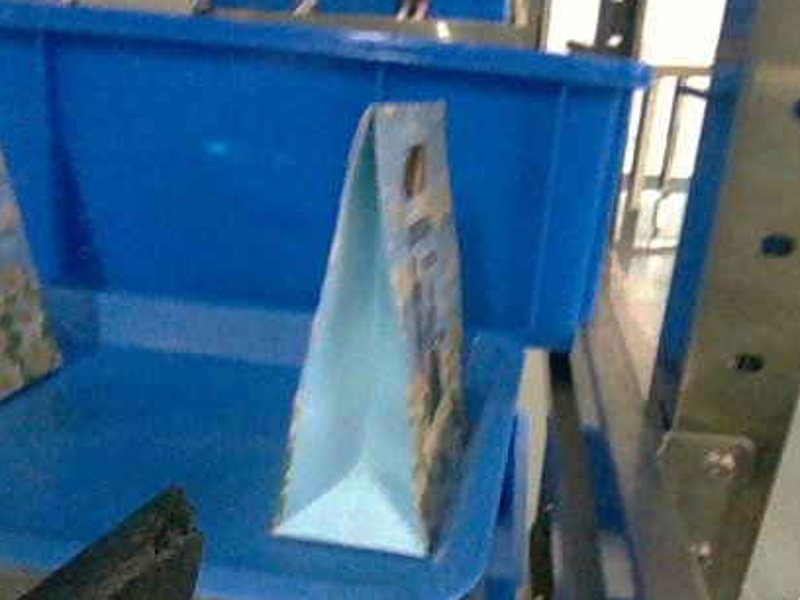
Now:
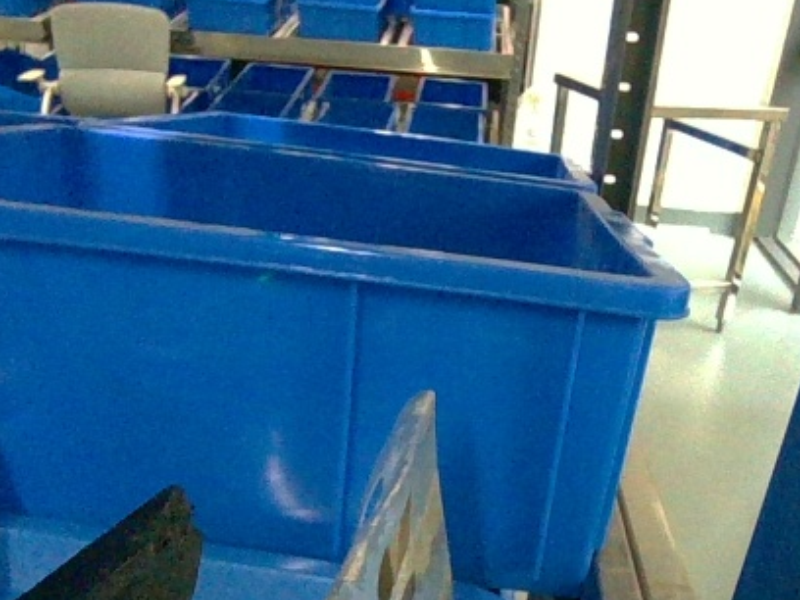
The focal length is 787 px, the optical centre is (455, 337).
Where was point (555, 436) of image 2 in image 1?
[545, 198]
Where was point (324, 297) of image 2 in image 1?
[356, 79]
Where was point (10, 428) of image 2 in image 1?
[99, 209]
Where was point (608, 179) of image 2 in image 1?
hidden
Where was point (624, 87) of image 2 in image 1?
out of view
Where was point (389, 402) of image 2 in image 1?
hidden
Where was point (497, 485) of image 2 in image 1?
[498, 243]
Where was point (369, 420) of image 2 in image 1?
hidden
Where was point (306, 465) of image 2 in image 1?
hidden
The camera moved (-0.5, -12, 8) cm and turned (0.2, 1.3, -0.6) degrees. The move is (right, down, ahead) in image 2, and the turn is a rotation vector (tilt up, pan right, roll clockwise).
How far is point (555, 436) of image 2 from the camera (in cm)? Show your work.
Match in image 1: (545, 198)
Lens distortion: small
With the camera's turn undone = (545, 198) rotated by (-0.2, -1.3, 0.6) degrees = (528, 202)
Disparity in y = 202 - 436 = -234 px
Pixels from centre = 202 - 337 = -135 px
Depth = (focal length · move down - pixels from centre · move ahead) / disparity = (787 · (-12) - (-135) · 8) / (-234) = (-9444 - (-1080)) / (-234) = -8364 / (-234) = 35.7 cm
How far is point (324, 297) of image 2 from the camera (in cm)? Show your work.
Match in image 1: (356, 79)
Lens distortion: small
With the camera's turn undone = (356, 79) rotated by (-0.2, -1.3, 0.6) degrees = (341, 80)
Disparity in y = 80 - 297 = -217 px
Pixels from centre = 80 - 337 = -257 px
Depth = (focal length · move down - pixels from centre · move ahead) / disparity = (787 · (-12) - (-257) · 8) / (-217) = (-9444 - (-2056)) / (-217) = -7388 / (-217) = 34.0 cm
